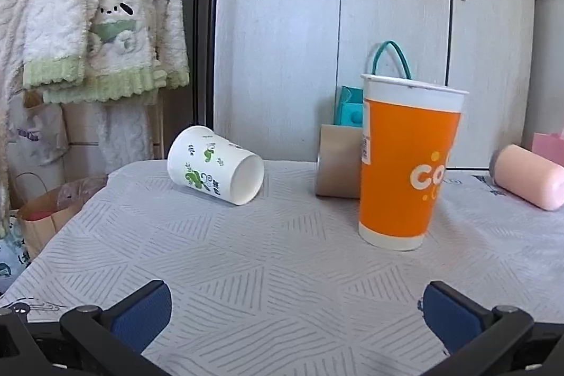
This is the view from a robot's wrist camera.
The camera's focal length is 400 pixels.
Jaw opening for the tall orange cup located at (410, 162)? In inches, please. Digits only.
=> 2.7
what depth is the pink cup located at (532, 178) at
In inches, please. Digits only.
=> 17.1
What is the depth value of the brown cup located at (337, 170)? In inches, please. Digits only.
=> 15.5
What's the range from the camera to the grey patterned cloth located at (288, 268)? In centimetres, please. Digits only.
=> 28.6
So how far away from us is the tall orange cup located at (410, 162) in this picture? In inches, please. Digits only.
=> 11.5
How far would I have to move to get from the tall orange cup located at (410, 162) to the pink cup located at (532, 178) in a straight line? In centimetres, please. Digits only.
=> 25.8
